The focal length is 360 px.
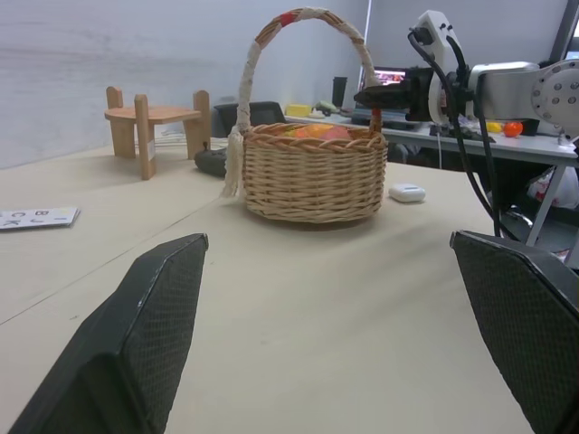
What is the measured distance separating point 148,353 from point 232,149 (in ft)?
1.377

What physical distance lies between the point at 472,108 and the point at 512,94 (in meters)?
0.038

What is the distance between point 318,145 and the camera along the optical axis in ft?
1.357

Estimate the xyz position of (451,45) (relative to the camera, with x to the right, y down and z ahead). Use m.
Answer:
(0.174, -0.186, 0.368)

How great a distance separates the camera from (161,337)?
0.069 m

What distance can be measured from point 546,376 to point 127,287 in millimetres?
81

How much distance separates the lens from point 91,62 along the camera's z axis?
77.9 cm

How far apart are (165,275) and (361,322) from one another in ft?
0.839

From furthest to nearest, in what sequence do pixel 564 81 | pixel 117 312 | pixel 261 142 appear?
pixel 261 142 > pixel 564 81 > pixel 117 312

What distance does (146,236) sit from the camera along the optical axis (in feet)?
1.383

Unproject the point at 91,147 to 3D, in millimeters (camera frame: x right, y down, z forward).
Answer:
(-458, -171, 822)

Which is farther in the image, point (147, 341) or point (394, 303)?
point (394, 303)

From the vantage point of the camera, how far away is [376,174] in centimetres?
45.8

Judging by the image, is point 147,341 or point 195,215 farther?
point 195,215

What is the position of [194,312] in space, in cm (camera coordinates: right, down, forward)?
(-2.4, 2.3, 9.0)

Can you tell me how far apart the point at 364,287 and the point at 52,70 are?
2.490ft

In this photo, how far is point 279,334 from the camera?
0.279 meters

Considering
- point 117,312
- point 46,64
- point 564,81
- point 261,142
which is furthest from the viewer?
point 46,64

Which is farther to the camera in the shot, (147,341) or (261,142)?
(261,142)

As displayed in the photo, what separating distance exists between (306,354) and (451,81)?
31.8cm

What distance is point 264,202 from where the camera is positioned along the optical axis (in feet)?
1.500

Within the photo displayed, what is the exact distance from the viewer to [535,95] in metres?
0.333

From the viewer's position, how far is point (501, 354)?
7.9 centimetres
